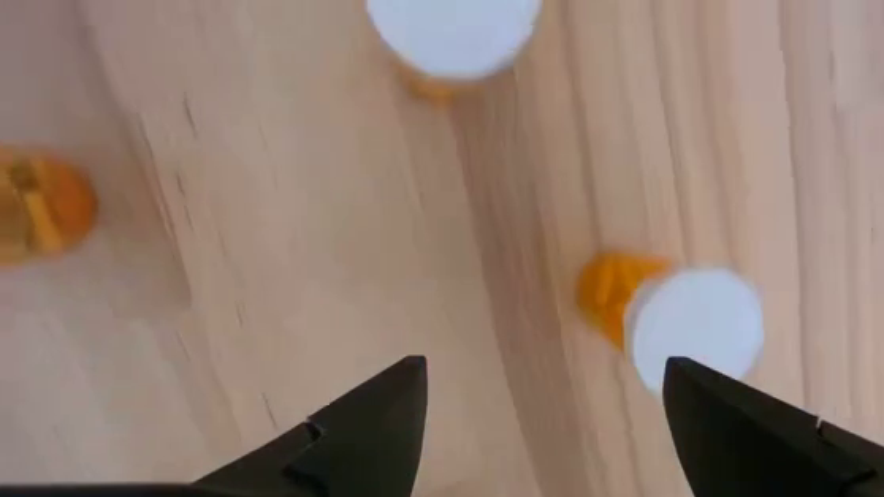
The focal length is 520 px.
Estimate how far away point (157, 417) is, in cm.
20.1
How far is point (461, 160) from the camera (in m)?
0.202
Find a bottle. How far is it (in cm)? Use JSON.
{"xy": [48, 198], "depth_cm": 16.1}
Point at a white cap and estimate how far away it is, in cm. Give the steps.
Location: (694, 315)
Edge pixels: (626, 338), (760, 317)
Size in pixels = sqrt((760 - 626)**2 + (338 - 317)**2) = 136 px
Real size ~ 4.5 cm
Distance from the camera = focal length * real size / size in pixels = 520 * 4.5 / 136 = 17.2 cm
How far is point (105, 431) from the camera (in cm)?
19.9
